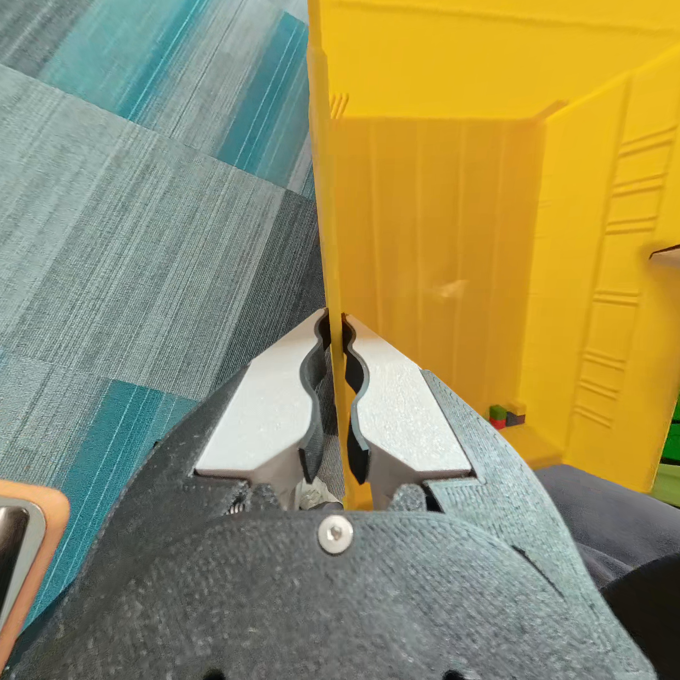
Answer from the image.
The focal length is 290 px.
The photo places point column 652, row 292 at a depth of 177 millimetres.
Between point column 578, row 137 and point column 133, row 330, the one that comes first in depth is point column 578, row 137.
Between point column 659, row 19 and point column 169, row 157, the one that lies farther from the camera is point column 169, row 157.
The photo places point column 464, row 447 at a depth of 70 millimetres.
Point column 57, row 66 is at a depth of 1041 millimetres.
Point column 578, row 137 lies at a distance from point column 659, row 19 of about 56 millimetres.
